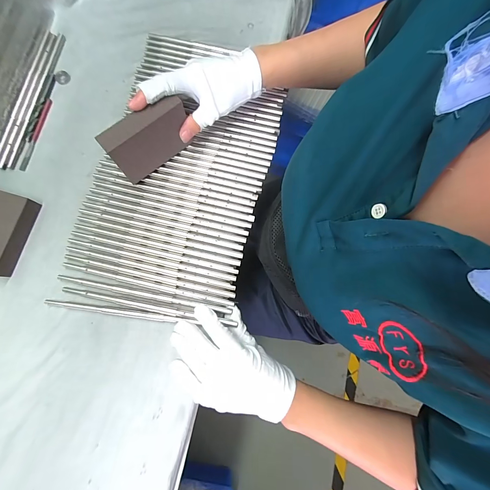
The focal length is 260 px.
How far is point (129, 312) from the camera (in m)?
0.31
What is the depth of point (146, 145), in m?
0.29
